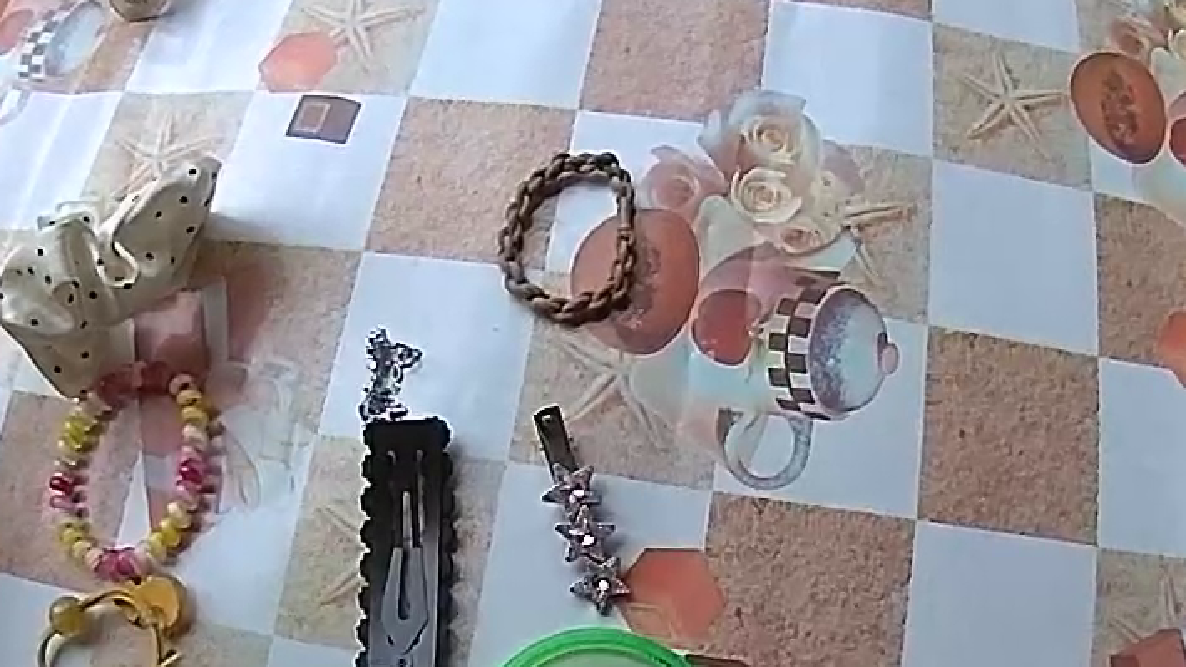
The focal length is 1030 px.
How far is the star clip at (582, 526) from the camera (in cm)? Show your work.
Physical size ≈ 6.6 cm
Endpoints: (545, 407), (609, 613)
Size in the image = √((609 - 545)² + (613 - 407)²) = 216 px
Depth = focal length · physical size / size in the image = 1030 · 6.6 / 216 = 31.5 cm
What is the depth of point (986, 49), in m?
0.36
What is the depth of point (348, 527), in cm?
31.8
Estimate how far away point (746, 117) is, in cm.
35.3
